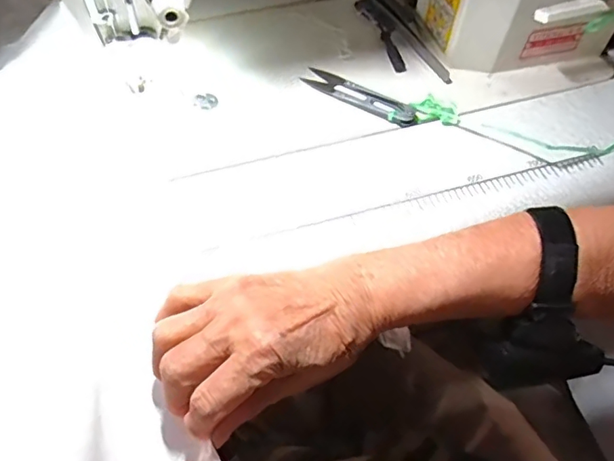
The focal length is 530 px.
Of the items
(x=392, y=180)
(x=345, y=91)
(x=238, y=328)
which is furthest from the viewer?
(x=345, y=91)

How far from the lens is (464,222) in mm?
370

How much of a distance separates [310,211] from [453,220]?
0.10 metres

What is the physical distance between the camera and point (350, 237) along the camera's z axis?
36.2 centimetres

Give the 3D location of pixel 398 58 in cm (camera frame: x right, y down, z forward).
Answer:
(7.7, -14.5, 44.3)

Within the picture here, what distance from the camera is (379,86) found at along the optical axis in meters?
0.43

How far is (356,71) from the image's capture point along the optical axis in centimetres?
44.3

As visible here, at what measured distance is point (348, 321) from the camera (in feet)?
1.00

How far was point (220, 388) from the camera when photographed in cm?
26.8

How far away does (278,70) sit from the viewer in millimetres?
443

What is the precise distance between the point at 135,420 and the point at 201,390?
59mm

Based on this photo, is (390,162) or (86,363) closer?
(86,363)

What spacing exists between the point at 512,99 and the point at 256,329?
288mm

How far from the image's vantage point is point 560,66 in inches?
17.56

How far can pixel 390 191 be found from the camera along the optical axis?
38.0cm

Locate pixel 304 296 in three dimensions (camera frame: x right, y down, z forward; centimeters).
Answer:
(-0.1, 3.9, 30.8)

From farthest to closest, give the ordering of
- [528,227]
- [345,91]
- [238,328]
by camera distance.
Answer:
[345,91] → [528,227] → [238,328]

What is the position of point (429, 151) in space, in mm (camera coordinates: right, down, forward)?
(93, -60, 399)

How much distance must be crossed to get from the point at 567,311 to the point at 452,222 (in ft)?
0.31

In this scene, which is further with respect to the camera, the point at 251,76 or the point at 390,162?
the point at 251,76

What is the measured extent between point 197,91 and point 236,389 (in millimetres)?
257

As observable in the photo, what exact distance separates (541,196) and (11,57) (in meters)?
0.39
